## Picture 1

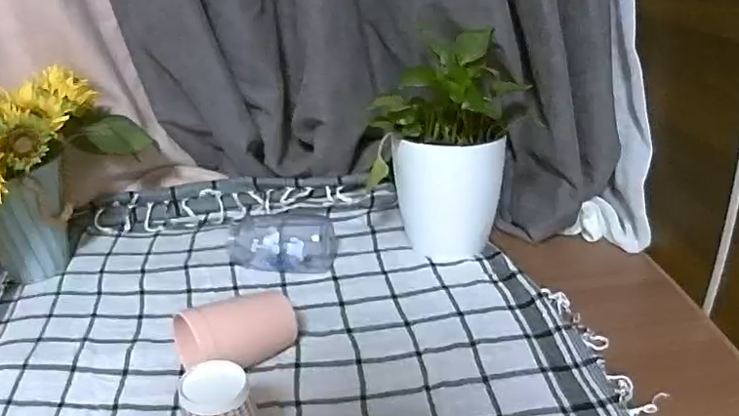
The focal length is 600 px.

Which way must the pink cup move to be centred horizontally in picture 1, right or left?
Right
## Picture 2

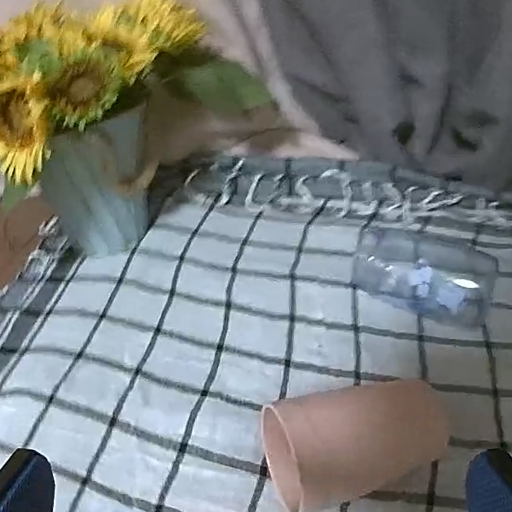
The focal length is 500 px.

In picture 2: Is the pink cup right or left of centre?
Right
